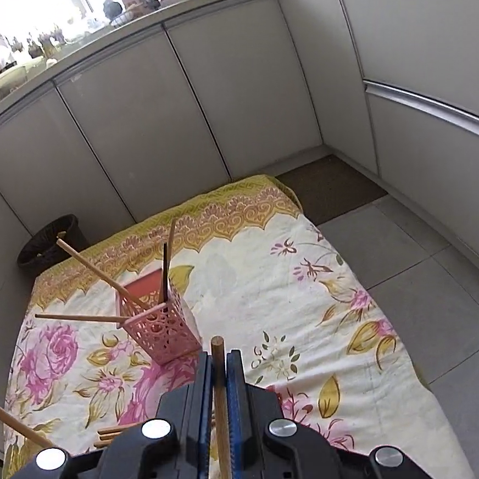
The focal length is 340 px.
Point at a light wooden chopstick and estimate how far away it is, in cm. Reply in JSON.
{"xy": [110, 282], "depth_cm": 44.0}
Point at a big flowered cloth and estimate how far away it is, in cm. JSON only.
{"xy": [260, 277], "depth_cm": 50.5}
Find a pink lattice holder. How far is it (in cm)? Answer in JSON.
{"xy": [165, 329], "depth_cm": 41.8}
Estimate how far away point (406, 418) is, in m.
0.28
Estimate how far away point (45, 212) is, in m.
1.16
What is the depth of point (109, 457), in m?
0.07
